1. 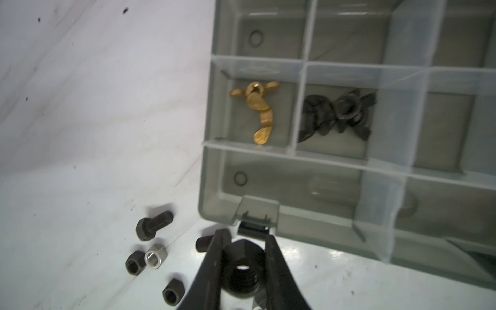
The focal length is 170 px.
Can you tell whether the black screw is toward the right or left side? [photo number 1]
Left

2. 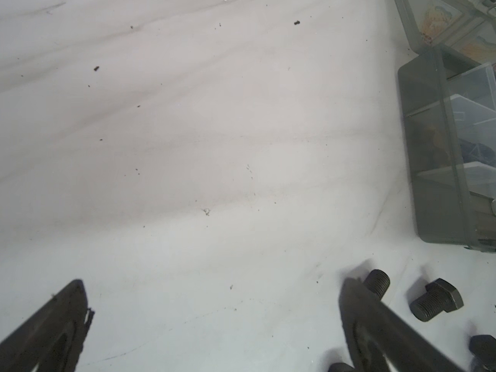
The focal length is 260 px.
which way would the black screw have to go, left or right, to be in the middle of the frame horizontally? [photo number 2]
Left

